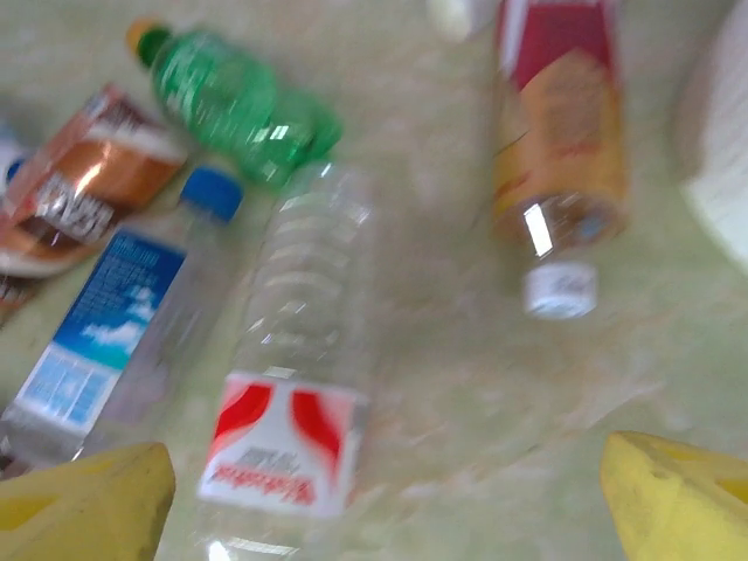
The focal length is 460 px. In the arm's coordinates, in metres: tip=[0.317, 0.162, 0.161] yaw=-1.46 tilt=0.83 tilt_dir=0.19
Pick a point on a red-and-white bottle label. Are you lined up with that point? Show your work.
Red-and-white bottle label: at (282, 449)
Where the gripper would land if lowered vertically: (411, 466)
Error right in the picture ≈ -0.048 m
Error up in the picture ≈ 0.006 m
Picture right, in the arm's axes = (cos(yaw), sin(yaw)) = (cos(-1.46), sin(-1.46)) = (0.111, -0.994)
Picture up, in the arm's axes = (-sin(yaw), cos(yaw)) = (0.994, 0.111)
Move = error right × picture right + error up × picture up = -0.048 × (0.111, -0.994) + 0.006 × (0.994, 0.111) = (0.001, 0.048) m
Target = tip + move = (0.317, 0.162) + (0.001, 0.048) = (0.318, 0.210) m
Distance to move = √(0.001² + 0.048²) = 0.048 m
Lined up (within 0.02 m)? 0.048 ≥ 0.02, so no
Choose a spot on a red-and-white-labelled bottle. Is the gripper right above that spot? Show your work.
Red-and-white-labelled bottle: at (293, 409)
Where the gripper would land if lowered vertically: (411, 466)
Error right in the picture ≈ -0.044 m
Error up in the picture ≈ 0.022 m
Picture right, in the arm's axes = (cos(yaw), sin(yaw)) = (cos(-1.46), sin(-1.46)) = (0.111, -0.994)
Picture up, in the arm's axes = (-sin(yaw), cos(yaw)) = (0.994, 0.111)
Move = error right × picture right + error up × picture up = -0.044 × (0.111, -0.994) + 0.022 × (0.994, 0.111) = (0.017, 0.046) m
Target = tip + move = (0.317, 0.162) + (0.017, 0.046) = (0.334, 0.208) m
Distance to move = √(0.017² + 0.046²) = 0.049 m
Lined up (within 0.02 m)? 0.049 ≥ 0.02, so no
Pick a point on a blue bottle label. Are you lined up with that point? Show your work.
Blue bottle label: at (99, 317)
Where the gripper would land if lowered vertically: (411, 466)
Error right in the picture ≈ -0.138 m
Error up in the picture ≈ 0.065 m
Picture right, in the arm's axes = (cos(yaw), sin(yaw)) = (cos(-1.46), sin(-1.46)) = (0.111, -0.994)
Picture up, in the arm's axes = (-sin(yaw), cos(yaw)) = (0.994, 0.111)
Move = error right × picture right + error up × picture up = -0.138 × (0.111, -0.994) + 0.065 × (0.994, 0.111) = (0.049, 0.144) m
Target = tip + move = (0.317, 0.162) + (0.049, 0.144) = (0.366, 0.306) m
Distance to move = √(0.049² + 0.144²) = 0.152 m
Lined up (within 0.02 m)? 0.152 ≥ 0.02, so no
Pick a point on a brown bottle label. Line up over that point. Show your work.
Brown bottle label: at (76, 193)
Where the gripper would land if lowered vertically: (411, 466)
Error right in the picture ≈ -0.168 m
Error up in the picture ≈ 0.135 m
Picture right, in the arm's axes = (cos(yaw), sin(yaw)) = (cos(-1.46), sin(-1.46)) = (0.111, -0.994)
Picture up, in the arm's axes = (-sin(yaw), cos(yaw)) = (0.994, 0.111)
Move = error right × picture right + error up × picture up = -0.168 × (0.111, -0.994) + 0.135 × (0.994, 0.111) = (0.116, 0.182) m
Target = tip + move = (0.317, 0.162) + (0.116, 0.182) = (0.433, 0.344) m
Distance to move = √(0.116² + 0.182²) = 0.216 m
Lined up before moving (within 0.02 m)? 0.216 ≥ 0.02, so no
